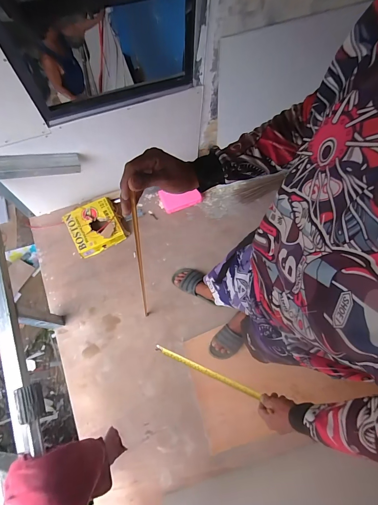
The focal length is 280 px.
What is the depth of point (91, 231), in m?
1.448
